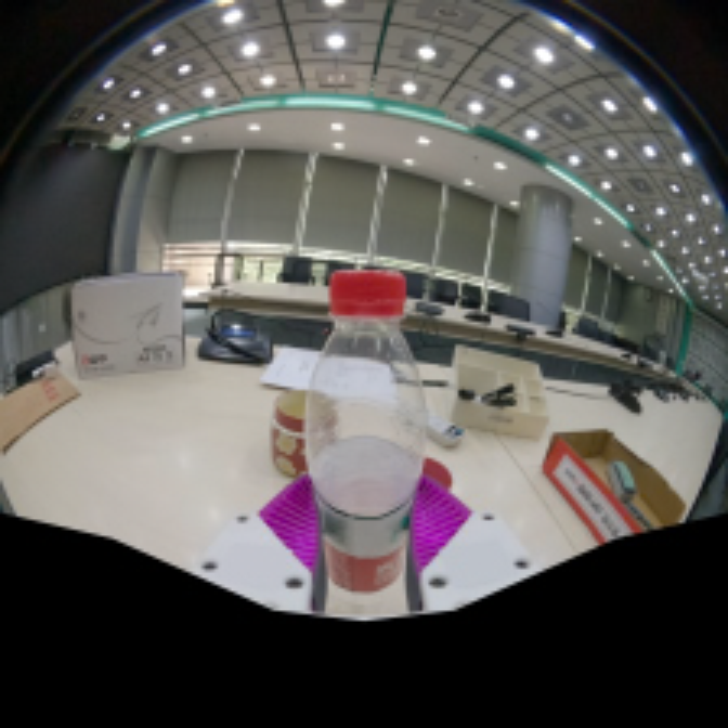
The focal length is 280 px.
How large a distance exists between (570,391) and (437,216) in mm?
5149

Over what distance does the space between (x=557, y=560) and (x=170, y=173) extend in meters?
5.977

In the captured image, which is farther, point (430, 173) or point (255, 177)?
point (430, 173)

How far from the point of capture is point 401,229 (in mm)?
4938

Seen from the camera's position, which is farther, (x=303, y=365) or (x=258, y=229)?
(x=258, y=229)

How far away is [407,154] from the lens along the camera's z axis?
3604mm

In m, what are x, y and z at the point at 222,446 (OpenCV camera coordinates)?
(-0.211, 0.124, 0.368)

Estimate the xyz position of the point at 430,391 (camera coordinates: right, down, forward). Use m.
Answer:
(0.157, 0.071, 0.677)

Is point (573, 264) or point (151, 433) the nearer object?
point (151, 433)

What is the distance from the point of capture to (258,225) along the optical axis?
427.2 centimetres

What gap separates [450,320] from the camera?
1.835 meters

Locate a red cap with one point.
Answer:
(368, 294)

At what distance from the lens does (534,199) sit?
339.0cm

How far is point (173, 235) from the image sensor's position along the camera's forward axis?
388.1 centimetres

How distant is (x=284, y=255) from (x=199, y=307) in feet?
5.715

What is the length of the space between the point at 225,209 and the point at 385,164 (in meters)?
2.956

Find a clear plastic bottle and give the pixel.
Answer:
(365, 407)

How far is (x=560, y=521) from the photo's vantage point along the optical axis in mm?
285

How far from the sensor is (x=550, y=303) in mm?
3741

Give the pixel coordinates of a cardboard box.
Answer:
[606,489]
